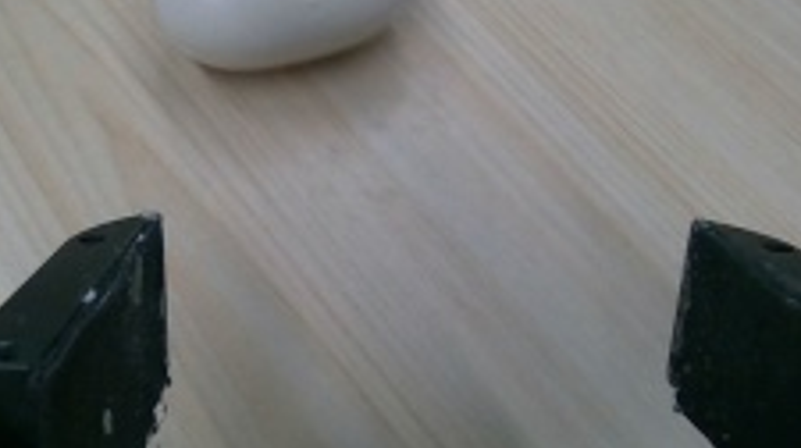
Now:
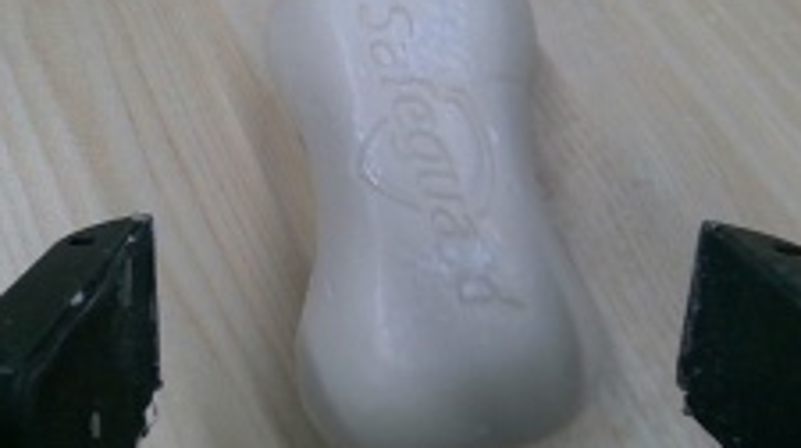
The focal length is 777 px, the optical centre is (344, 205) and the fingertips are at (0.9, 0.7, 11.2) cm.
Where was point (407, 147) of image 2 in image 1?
out of view
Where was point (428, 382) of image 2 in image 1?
out of view
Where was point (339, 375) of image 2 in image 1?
[181, 8]
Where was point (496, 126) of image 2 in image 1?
out of view
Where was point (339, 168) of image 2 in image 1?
out of view
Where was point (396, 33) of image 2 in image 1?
out of view
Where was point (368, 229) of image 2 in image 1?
out of view
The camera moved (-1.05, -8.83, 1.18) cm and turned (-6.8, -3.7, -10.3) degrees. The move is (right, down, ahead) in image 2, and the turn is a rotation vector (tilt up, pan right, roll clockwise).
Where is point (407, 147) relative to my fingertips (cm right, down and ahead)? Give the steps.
In image 1: out of view, so can't triangulate
Depth by eye ≈ 12.9 cm
Right of the camera = (x - centre x) · depth / focal length = (407 - 344) · 12.9 / 777 = 1.0 cm
Down from the camera = (y - centre y) · depth / focal length = (147 - 205) · 12.9 / 777 = -1.0 cm
From the fingertips = (right, down, depth) - fingertips = (1.0, -1.0, 12.9) - (0.9, 0.7, 11.2) = (0.1, -1.7, 1.7) cm
If I closed now, would that point be between the fingertips? no
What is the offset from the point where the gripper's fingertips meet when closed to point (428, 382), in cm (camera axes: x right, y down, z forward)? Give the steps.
In image 1: out of view, so can't triangulate
Depth by eye ≈ 12.1 cm
Right of the camera = (x - centre x) · depth / focal length = (428 - 344) · 12.1 / 777 = 1.3 cm
Down from the camera = (y - centre y) · depth / focal length = (382 - 205) · 12.1 / 777 = 2.8 cm
From the fingertips = (right, down, depth) - fingertips = (1.3, 2.8, 12.1) - (0.9, 0.7, 11.2) = (0.4, 2.1, 0.9) cm
If I closed now, would that point be between the fingertips? no
